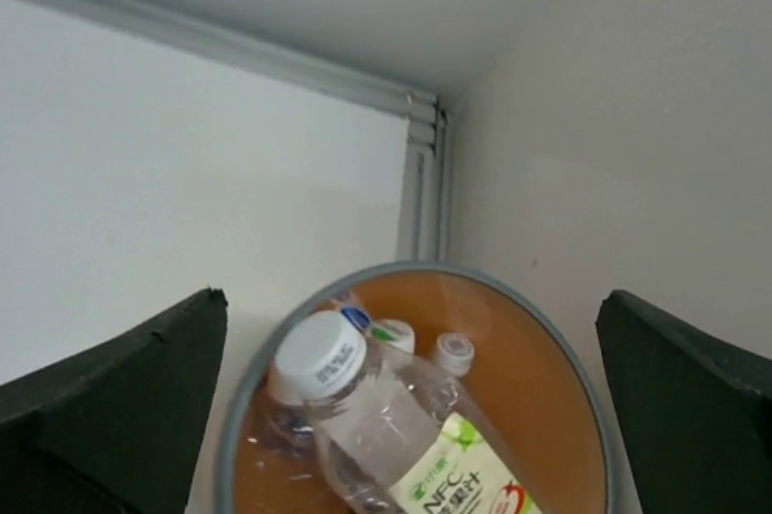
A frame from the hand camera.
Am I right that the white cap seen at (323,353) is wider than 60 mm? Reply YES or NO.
NO
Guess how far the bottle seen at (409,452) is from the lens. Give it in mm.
298 mm
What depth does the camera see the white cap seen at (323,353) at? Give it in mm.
285 mm
